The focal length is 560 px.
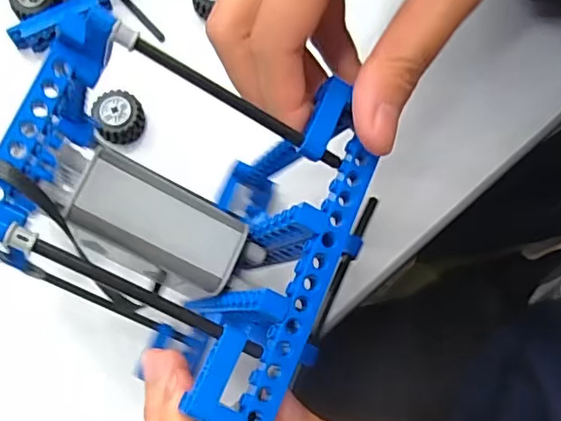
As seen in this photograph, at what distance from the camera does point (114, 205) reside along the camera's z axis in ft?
0.667

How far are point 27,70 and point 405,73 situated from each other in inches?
9.94

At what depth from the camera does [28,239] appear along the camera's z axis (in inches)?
6.24

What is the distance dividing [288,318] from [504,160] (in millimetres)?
208

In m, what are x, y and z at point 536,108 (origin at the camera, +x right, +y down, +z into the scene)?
(0.148, -0.057, 0.347)

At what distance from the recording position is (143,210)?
20.7cm

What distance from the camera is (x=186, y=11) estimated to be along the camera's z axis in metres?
0.364

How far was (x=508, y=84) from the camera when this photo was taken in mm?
345

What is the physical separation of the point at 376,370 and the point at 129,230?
226 mm

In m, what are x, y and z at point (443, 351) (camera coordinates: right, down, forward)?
(0.106, 0.093, 0.365)

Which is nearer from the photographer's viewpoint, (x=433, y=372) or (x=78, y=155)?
(x=78, y=155)

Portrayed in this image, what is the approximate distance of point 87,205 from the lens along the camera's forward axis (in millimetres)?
201

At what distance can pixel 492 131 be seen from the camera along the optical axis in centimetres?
33.8

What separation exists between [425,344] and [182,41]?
9.68 inches

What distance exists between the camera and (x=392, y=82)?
19.6 cm

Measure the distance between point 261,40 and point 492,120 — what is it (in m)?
0.196

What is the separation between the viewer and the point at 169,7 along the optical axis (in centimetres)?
36.4

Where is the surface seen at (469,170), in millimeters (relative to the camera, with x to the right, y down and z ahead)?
(106, -21, 331)

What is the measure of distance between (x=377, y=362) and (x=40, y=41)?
29.0 cm

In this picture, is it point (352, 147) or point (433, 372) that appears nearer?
point (352, 147)
